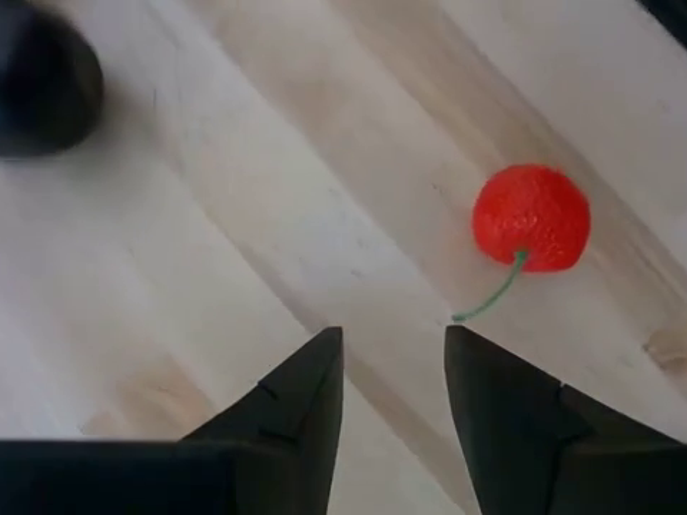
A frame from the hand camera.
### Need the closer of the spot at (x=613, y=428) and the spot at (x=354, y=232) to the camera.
the spot at (x=613, y=428)

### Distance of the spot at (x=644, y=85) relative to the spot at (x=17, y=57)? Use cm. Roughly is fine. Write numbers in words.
twenty-two centimetres

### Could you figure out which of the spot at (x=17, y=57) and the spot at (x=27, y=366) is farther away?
the spot at (x=27, y=366)

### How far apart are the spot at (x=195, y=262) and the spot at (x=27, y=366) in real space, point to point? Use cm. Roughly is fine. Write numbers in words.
seven centimetres

